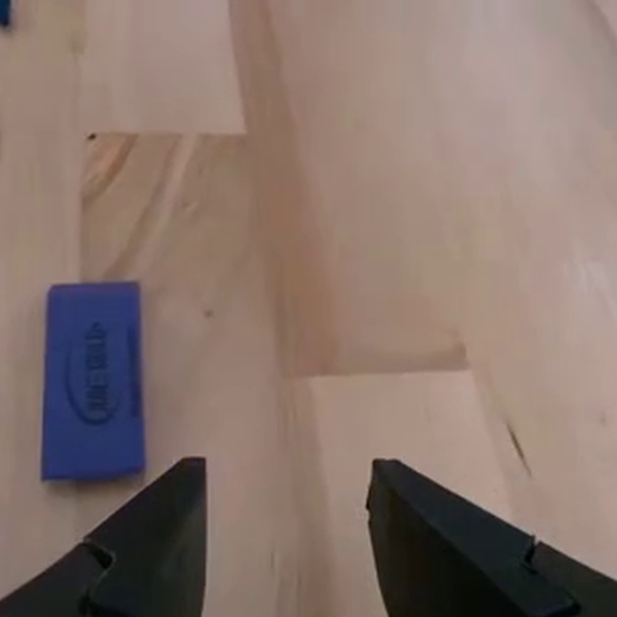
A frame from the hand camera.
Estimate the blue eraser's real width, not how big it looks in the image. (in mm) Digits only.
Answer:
20
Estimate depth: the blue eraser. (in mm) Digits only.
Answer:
140
